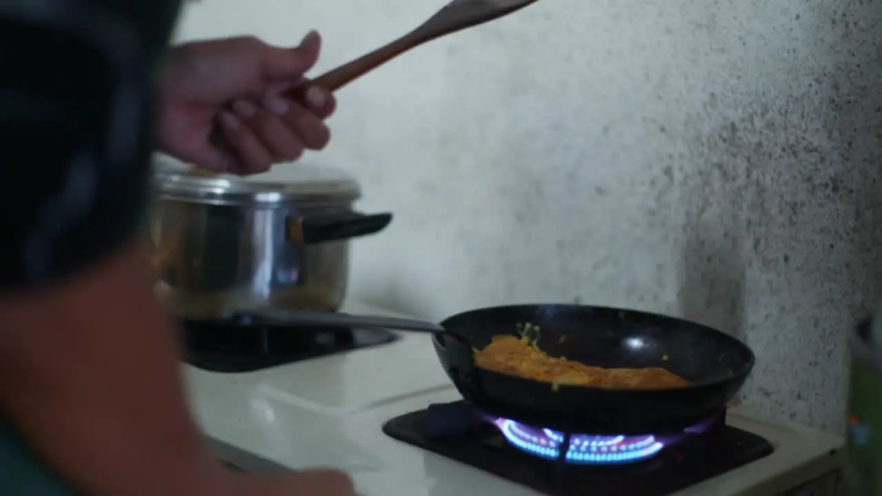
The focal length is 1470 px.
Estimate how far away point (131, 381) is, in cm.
80.4
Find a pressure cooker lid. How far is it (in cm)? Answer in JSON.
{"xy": [258, 187], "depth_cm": 149.9}
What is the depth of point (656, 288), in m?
1.476
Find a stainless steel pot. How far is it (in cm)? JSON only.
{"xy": [255, 241], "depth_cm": 149.2}
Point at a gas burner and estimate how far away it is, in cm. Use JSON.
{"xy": [589, 443], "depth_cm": 118.9}
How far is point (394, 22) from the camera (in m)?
1.732
